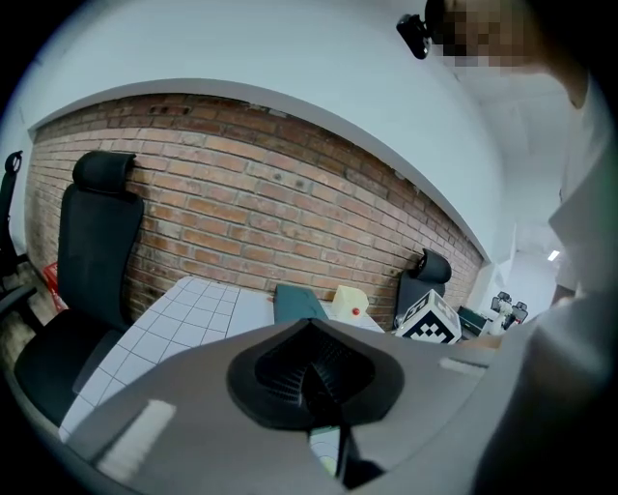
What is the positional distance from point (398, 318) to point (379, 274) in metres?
0.247

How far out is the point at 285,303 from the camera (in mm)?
427

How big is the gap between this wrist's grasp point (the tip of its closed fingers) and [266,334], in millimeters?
44

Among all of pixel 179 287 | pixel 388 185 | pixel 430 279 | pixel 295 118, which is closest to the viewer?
pixel 179 287

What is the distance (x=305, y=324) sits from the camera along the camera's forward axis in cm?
9.8

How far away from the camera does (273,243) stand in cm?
53.6

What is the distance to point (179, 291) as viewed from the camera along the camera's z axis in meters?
0.368

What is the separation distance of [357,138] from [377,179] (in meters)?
0.212

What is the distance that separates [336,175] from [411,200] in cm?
45.7

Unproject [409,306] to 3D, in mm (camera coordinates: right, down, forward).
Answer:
(534, 317, 641)

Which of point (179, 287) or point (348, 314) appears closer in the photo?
point (179, 287)

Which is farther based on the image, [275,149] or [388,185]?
[388,185]

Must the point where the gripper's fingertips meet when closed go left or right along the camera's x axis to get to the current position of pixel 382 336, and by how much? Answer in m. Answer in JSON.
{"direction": "right", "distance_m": 0.037}

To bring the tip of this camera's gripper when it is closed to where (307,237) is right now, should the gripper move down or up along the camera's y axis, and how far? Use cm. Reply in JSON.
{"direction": "up", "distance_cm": 8.9}

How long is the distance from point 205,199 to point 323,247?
48.1cm

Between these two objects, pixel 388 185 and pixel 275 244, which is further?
pixel 388 185

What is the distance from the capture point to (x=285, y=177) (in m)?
0.496

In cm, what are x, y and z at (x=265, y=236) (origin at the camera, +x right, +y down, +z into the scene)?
(-15.7, -3.7, 52.3)

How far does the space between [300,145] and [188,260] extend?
607 mm

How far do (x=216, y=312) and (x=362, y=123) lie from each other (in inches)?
29.42

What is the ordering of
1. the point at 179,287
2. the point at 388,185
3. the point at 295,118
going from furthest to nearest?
the point at 388,185 > the point at 295,118 > the point at 179,287

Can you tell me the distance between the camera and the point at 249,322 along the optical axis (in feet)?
1.247

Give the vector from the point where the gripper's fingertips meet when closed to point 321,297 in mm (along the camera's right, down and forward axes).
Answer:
(51, 177, 528)

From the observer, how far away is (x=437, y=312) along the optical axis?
0.137 metres

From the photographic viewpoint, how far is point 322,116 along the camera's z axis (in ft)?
1.249

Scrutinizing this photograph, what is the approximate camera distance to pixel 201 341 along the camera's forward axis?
0.252 metres

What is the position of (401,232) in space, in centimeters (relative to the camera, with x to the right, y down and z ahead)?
(48.5, -7.3, 68.3)
